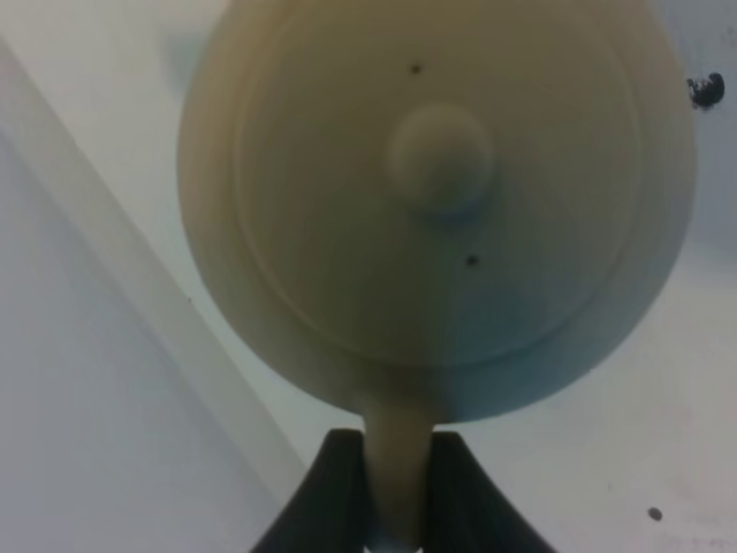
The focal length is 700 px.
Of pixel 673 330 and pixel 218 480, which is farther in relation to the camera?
pixel 218 480

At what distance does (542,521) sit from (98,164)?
0.241m

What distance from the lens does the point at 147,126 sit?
0.884 feet

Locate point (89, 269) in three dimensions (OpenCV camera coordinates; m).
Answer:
(-0.126, -0.002, 0.322)

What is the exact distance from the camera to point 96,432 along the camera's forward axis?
13.24 inches

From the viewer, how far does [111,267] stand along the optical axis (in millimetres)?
325

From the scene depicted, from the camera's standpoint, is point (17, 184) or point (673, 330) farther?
point (17, 184)

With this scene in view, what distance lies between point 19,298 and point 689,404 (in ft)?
0.894

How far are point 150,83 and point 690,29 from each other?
17.9 centimetres

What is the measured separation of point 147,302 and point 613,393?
209mm

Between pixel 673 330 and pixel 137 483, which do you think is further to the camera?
pixel 137 483

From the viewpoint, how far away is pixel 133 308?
1.082 ft

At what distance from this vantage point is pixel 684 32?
17.5 centimetres

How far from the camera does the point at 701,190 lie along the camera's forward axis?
0.654 ft

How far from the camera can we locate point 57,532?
0.335 meters

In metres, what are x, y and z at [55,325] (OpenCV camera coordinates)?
(-0.141, 0.024, 0.319)

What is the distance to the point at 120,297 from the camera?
0.328 metres
